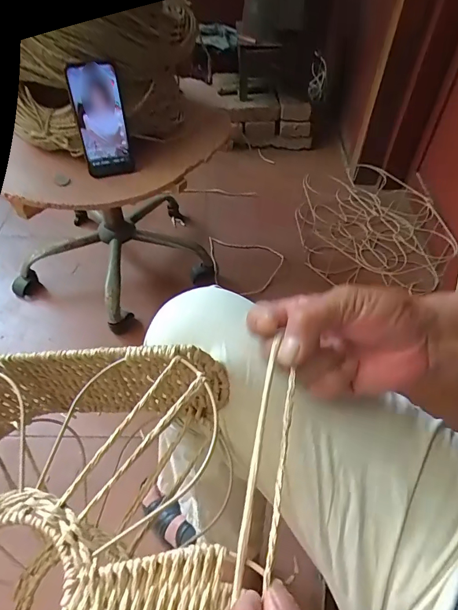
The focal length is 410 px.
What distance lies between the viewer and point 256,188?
1298mm

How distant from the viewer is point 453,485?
332 millimetres

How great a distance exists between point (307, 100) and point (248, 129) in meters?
0.230

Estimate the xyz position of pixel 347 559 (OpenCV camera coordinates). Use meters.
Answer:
(0.095, 0.205, 0.327)

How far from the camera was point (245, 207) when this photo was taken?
4.179ft

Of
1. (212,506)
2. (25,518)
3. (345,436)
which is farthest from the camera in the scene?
(212,506)

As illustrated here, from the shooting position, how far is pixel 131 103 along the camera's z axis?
65.4 cm

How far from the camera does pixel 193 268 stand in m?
1.040

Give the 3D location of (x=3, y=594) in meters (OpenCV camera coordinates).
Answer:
(-0.189, 0.243, 0.341)

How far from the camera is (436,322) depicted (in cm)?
29.1

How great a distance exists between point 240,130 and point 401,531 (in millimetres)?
1311

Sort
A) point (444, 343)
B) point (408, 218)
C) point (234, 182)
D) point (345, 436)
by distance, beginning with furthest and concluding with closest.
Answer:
point (234, 182), point (408, 218), point (345, 436), point (444, 343)

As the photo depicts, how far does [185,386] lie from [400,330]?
7.23 inches

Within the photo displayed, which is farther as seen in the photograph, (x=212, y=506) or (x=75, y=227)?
(x=75, y=227)

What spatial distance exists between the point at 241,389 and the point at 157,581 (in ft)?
0.504

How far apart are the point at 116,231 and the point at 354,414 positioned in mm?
791

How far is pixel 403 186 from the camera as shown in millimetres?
1211

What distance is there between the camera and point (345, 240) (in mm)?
1175

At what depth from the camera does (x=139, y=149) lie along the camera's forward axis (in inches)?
27.73

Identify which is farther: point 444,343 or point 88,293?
point 88,293

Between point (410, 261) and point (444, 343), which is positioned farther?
point (410, 261)

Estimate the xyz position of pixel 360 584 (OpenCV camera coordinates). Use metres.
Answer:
(0.104, 0.221, 0.322)

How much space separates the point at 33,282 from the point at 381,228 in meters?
0.921
